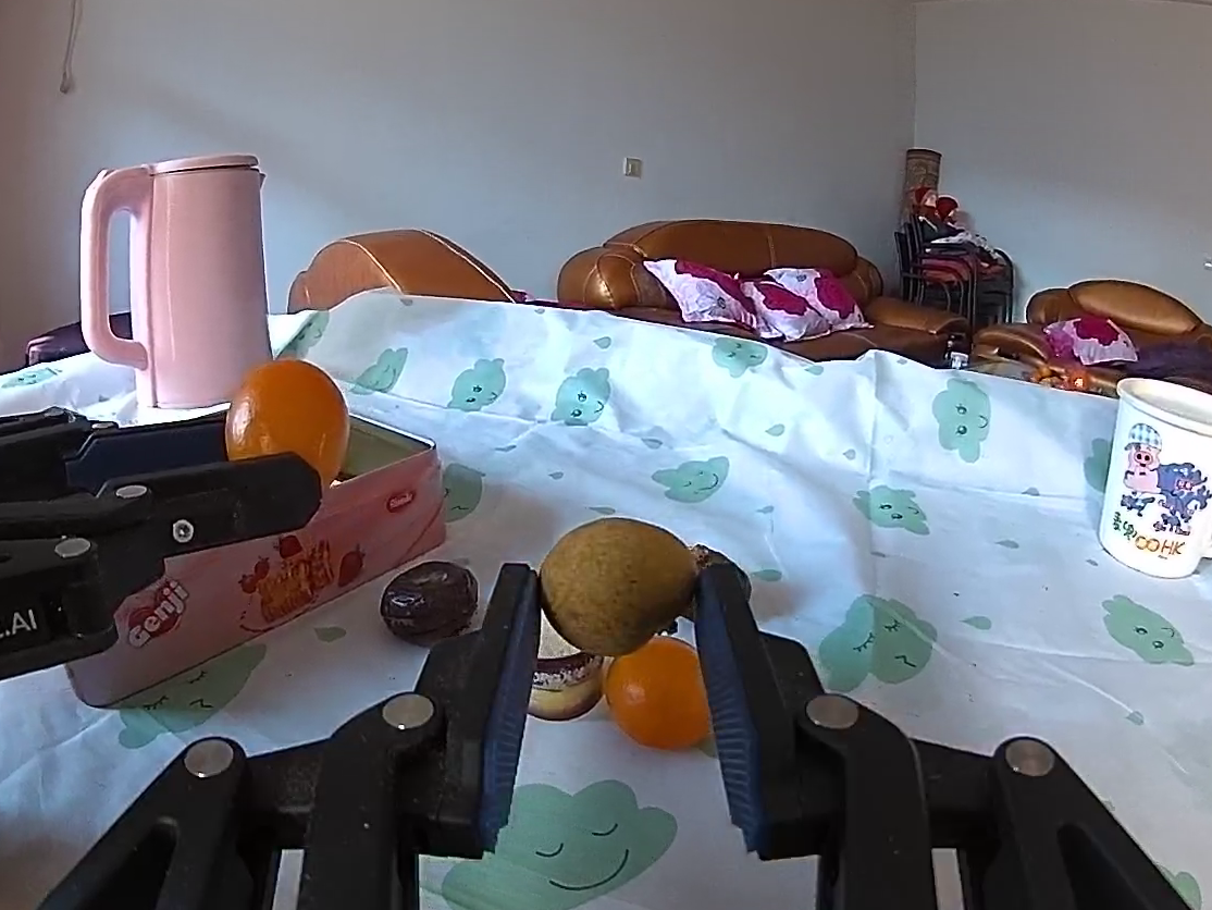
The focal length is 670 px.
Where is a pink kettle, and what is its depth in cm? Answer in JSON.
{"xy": [201, 332], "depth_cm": 48.9}
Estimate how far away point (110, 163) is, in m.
1.76
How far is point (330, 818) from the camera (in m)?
0.06
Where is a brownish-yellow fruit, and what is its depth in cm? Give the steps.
Pixel: (618, 577)
Edges: (556, 626), (674, 536)
Size in pixels = sqrt((674 - 556)^2 + (626 - 536)^2) = 148 px
Physical size: about 2.7 cm
Distance = focal length * physical size / size in pixels = 670 * 2.7 / 148 = 12.2 cm
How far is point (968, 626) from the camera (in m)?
0.25
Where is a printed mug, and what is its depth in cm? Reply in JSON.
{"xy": [1180, 450], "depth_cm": 26.0}
